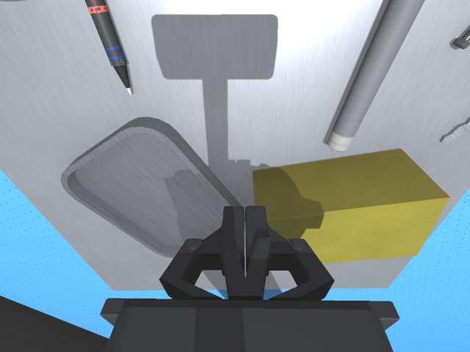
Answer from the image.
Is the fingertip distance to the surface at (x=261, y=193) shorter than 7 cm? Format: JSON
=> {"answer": true}
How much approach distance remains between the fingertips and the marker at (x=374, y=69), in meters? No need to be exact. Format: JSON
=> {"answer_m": 0.05}
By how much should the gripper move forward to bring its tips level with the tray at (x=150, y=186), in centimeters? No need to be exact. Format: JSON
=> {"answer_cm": 6}
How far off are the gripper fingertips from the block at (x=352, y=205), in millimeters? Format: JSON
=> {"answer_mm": 67}
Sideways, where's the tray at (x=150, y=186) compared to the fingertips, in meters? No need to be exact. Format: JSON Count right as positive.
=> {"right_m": -0.08}
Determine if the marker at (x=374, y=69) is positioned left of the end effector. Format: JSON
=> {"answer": false}
